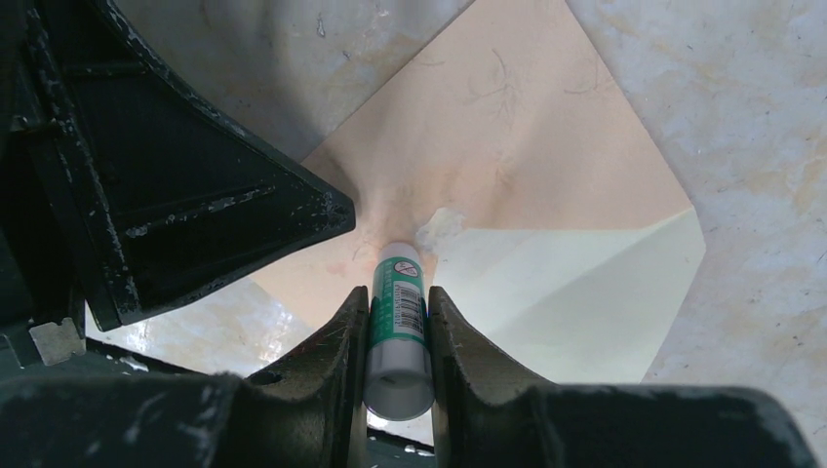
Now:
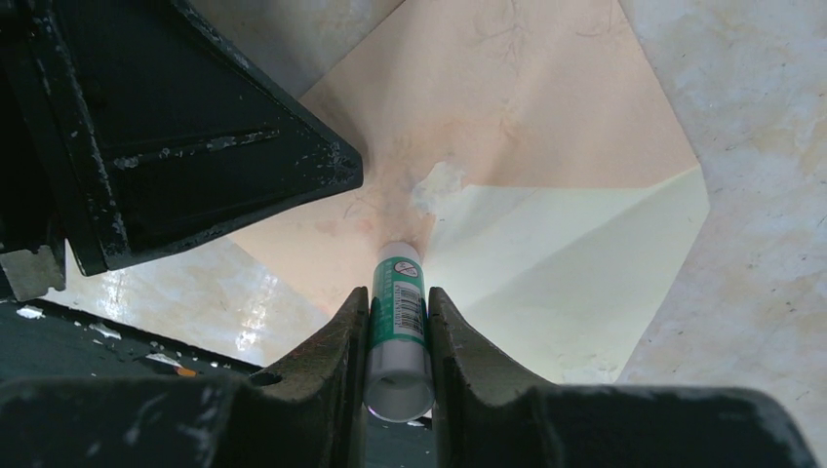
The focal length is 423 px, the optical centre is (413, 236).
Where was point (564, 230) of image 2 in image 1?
[563, 269]
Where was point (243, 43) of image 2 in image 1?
[258, 107]
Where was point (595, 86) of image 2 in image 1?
[585, 136]
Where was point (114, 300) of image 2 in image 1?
[143, 336]
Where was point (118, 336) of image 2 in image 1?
[145, 369]
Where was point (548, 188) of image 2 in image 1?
[545, 230]
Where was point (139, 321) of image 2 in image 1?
[165, 354]
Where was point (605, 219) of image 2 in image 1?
[602, 258]
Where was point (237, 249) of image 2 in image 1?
[255, 287]
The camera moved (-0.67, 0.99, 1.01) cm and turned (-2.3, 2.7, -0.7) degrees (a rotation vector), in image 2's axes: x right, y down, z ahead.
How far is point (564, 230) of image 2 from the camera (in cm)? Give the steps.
Same point in image 1: (563, 269)
Lens distortion: small
Corrected for the turn = (563, 269) rotated by (2.3, -2.7, 0.7) degrees = (540, 253)
Disparity in x = 540 − 564 = -24 px
Pixels from centre = 540 − 413 = 127 px
Depth = (focal length × move right − pixels from centre × move ahead) ÷ disparity = (423 × (-0.67) − 127 × 1.01) ÷ (-24) = (-283.41 − 128.27) ÷ (-24) = -411.68 ÷ (-24) = 17.2 cm
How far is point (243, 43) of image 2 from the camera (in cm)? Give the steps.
Same point in image 1: (258, 107)
Lens distortion: small
Corrected for the turn = (258, 107) rotated by (2.3, -2.7, 0.7) degrees = (234, 83)
Disparity in y = 83 − 43 = 40 px
Pixels from centre = 83 − 236 = -153 px
Depth = (focal length × move down − pixels from centre × move ahead) ÷ disparity = (423 × 0.99 − (-153) × 1.01) ÷ 40 = (418.77 − (-154.53)) ÷ 40 = 573.3 ÷ 40 = 14.3 cm
